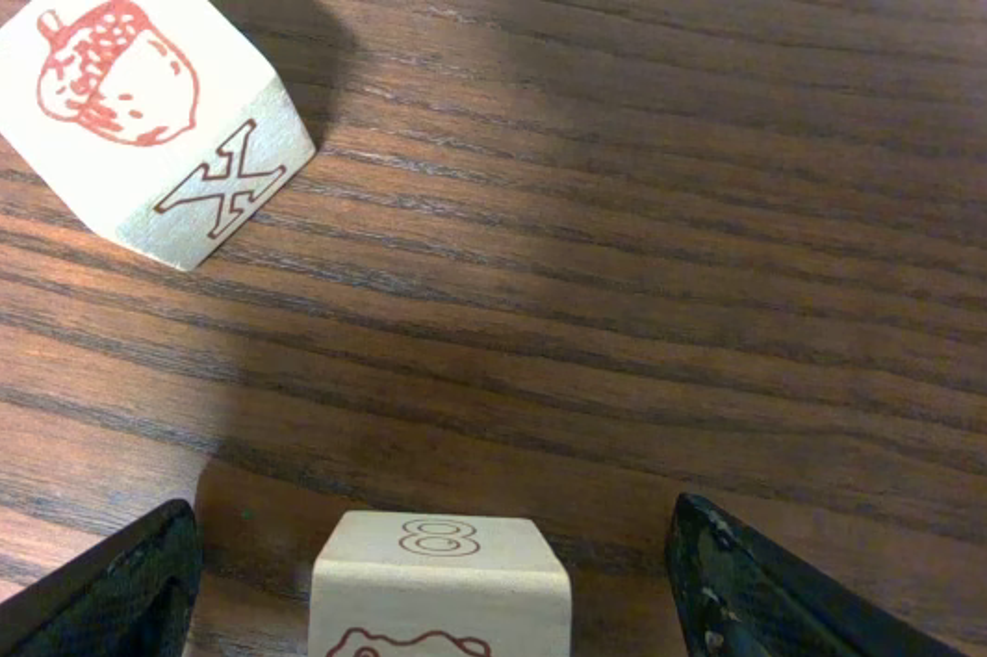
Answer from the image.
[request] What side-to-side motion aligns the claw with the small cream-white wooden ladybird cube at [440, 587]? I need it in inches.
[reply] right: 0.1 in
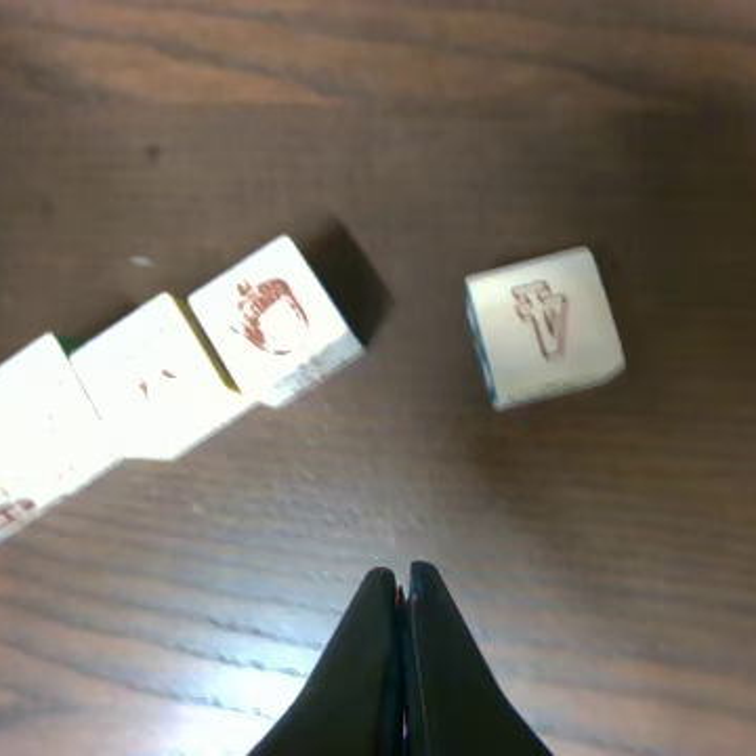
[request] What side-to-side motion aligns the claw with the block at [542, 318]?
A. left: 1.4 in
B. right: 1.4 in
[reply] B.
